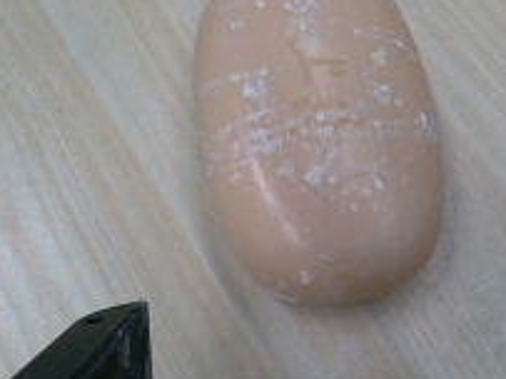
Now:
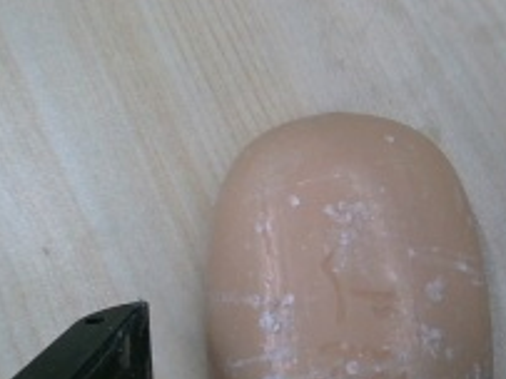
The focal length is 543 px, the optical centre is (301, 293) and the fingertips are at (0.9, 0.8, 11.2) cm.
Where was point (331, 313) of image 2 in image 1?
[299, 77]
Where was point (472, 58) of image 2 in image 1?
out of view
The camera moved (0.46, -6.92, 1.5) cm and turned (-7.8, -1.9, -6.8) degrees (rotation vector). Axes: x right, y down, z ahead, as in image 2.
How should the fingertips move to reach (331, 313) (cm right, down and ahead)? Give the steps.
Same point in image 1: (299, 77)
Lens distortion: small
With the camera's turn undone = (299, 77) rotated by (7.8, 1.9, 6.8) degrees = (349, -12)
Disparity in y = -12 − 313 = -325 px
Pixels from centre = -12 − 293 = -305 px
Depth = (focal length × move down − pixels from centre × move ahead) ÷ disparity = (543 × (-6.92) − (-305) × 1.5) ÷ (-325) = (-3757.56 − (-457.5)) ÷ (-325) = -3300.06 ÷ (-325) = 10.2 cm
Right of the camera = (x − centre x) × depth ÷ focal length = (331 − 301) × 10.2 ÷ 543 = 0.6 cm
Down from the camera = (y − centre y) × depth ÷ focal length = (313 − 293) × 10.2 ÷ 543 = 0.4 cm
From the fingertips = (right, down, depth) − fingertips = (0.6, 0.4, 10.2) − (0.9, 0.8, 11.2) = (-0.3, -0.4, -1.0) cm
Is that point where the fingertips would close? yes
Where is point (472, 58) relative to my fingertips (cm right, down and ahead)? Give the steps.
Same point in image 1: out of view, so can't triangulate
Depth by eye ≈ 13.2 cm
Right of the camera = (x − centre x) × depth ÷ focal length = (472 − 301) × 13.2 ÷ 543 = 4.2 cm
Down from the camera = (y − centre y) × depth ÷ focal length = (58 − 293) × 13.2 ÷ 543 = -5.7 cm
From the fingertips = (right, down, depth) − fingertips = (4.2, -5.7, 13.2) − (0.9, 0.8, 11.2) = (3.3, -6.5, 2.0) cm
Is that point where the fingertips would close? no
